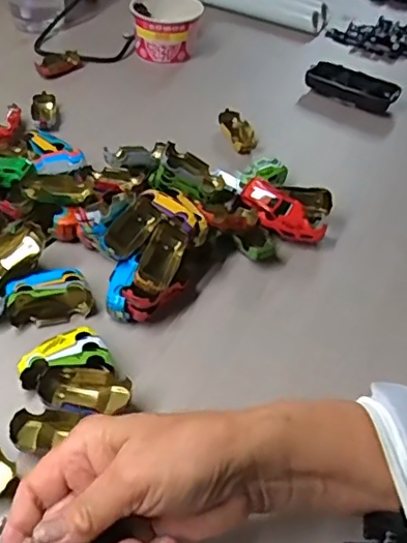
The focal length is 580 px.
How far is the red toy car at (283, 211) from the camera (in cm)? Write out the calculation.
Edges: (242, 188), (323, 238)
Actual span ≈ 8.8 cm
Span in the image = √((323 - 242)² + (238 - 188)²) = 95 px
Distance = focal length × actual span / span in the image = 580 × 8.8 / 95 = 53.7 cm
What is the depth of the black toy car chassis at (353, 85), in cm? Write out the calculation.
Edges: (306, 71), (395, 102)
Actual span ≈ 11.7 cm
Span in the image = √((395 - 306)² + (102 - 71)²) = 94 px
Distance = focal length × actual span / span in the image = 580 × 11.7 / 94 = 72.2 cm
